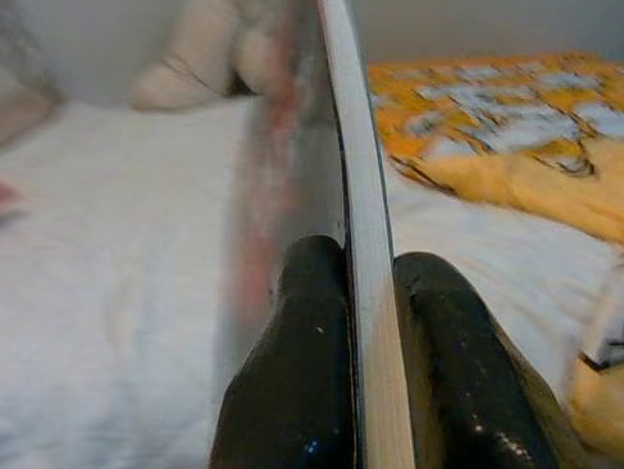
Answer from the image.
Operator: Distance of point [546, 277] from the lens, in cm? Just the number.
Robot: 49.1
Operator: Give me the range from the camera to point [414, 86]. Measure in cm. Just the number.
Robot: 127.8
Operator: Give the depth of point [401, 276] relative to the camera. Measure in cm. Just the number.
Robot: 8.3
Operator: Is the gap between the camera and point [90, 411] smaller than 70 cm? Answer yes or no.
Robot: yes
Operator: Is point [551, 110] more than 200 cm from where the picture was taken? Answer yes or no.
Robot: no
